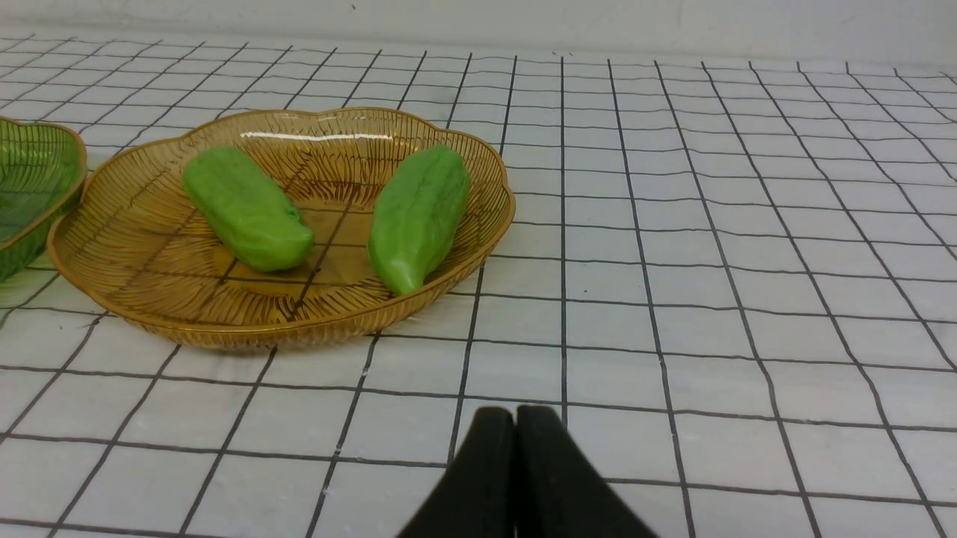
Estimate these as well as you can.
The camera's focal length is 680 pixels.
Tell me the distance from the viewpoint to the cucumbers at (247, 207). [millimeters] 364 millimeters
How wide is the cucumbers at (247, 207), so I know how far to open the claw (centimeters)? 4.5 centimeters
